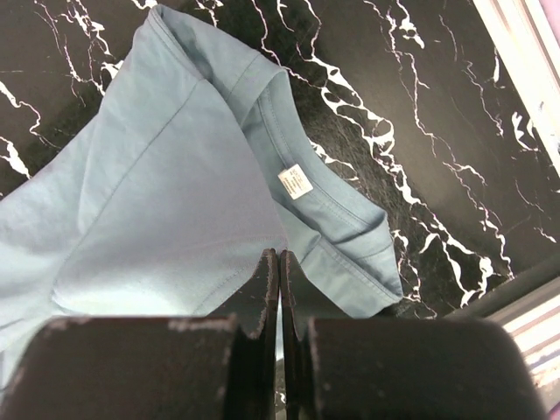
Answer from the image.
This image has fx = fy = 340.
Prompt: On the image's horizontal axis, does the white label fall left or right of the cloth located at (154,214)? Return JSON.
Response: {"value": "right"}

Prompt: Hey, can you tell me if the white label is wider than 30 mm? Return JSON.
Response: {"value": false}

